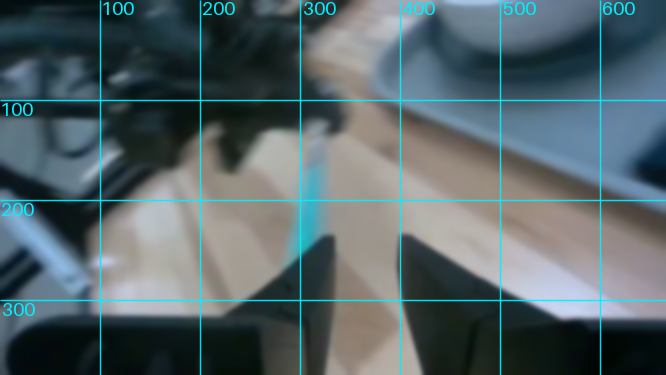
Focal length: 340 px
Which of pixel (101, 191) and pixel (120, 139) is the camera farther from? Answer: pixel (101, 191)
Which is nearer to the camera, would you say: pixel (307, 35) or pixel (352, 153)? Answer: pixel (352, 153)
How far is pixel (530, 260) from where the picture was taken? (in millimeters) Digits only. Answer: 200
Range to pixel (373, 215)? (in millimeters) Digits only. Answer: 270
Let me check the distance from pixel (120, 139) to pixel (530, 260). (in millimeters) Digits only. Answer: 250
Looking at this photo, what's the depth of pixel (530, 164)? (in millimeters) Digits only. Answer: 236
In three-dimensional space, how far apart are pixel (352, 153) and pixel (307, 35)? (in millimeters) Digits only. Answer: 276
